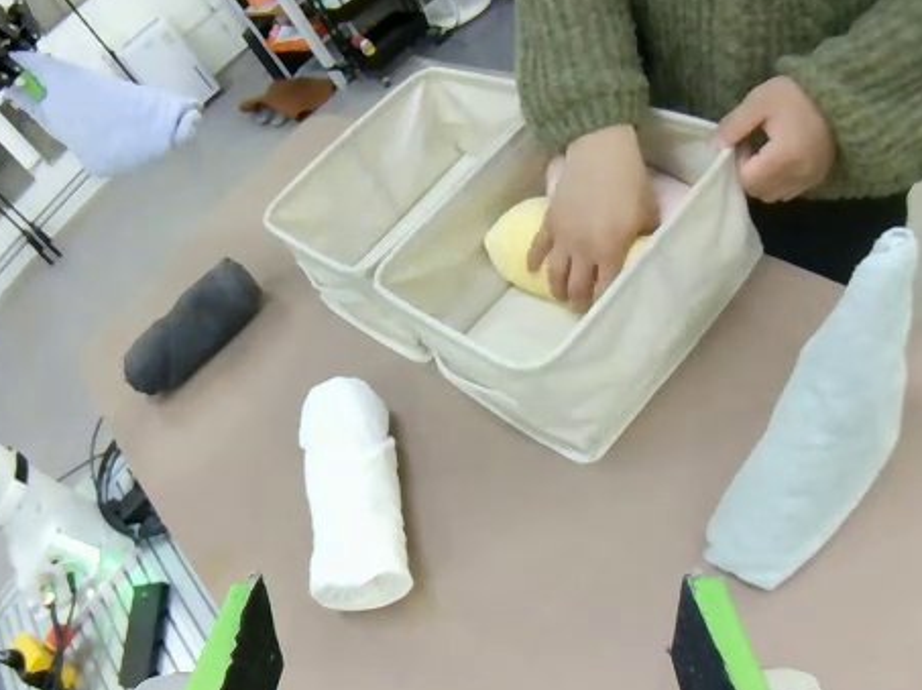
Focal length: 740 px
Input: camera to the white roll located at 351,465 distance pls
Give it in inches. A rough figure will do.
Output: About 25 inches
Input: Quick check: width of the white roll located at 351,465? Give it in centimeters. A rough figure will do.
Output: About 8 centimeters
